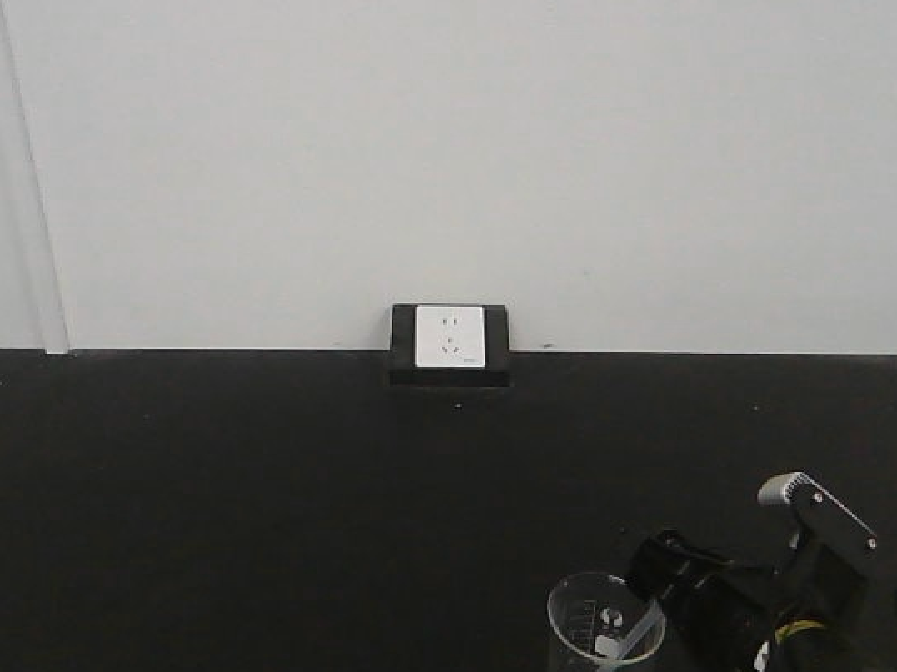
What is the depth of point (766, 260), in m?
1.032
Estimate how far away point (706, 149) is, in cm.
97.4
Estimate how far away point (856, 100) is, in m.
0.945
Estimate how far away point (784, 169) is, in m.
0.985
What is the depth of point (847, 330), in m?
1.070
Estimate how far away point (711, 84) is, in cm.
94.3
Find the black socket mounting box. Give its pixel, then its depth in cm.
(497, 372), 99.0 cm
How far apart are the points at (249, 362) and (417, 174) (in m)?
0.323
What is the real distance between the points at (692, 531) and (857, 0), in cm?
69.5
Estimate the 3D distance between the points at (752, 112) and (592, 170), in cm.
19.7
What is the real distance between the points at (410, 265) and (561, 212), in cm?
20.1
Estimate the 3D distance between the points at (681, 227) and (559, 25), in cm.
29.1
